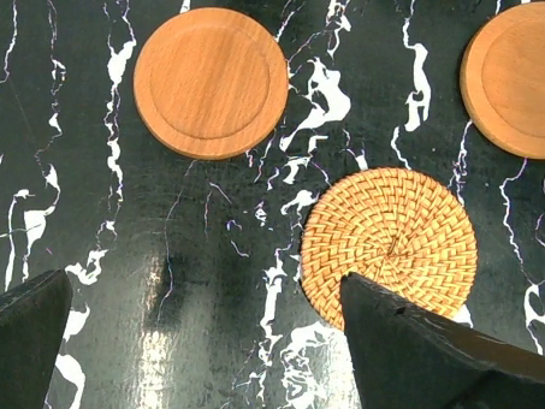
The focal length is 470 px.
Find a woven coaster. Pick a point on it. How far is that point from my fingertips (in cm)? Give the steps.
Where the fingertips would meet: at (201, 284), depth ≈ 14.9 cm
Woven coaster: at (391, 225), depth ≈ 26.2 cm
Ahead = object depth − fingertip depth = 26.2 − 14.9 = 11.3 cm
Right of the fingertips ≈ 10.5 cm
Down from the fingertips ≈ -1.8 cm
Straight-line distance = √(ahead² + right² + down²) = √(11.3² + 10.5² + (-1.8)²) = 15.5 cm
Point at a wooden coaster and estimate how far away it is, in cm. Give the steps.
Pixel: (212, 71)
Opposite edges: (134, 84), (288, 84)
Span in pixels = 288 − 134 = 154 px
Real span ≈ 8.9 cm
Depth = focal length × real span ÷ span in pixels = 470 × 8.9 ÷ 154 = 27.2 cm
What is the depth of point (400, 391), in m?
0.102
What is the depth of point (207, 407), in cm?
26.7
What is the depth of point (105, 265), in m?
0.275
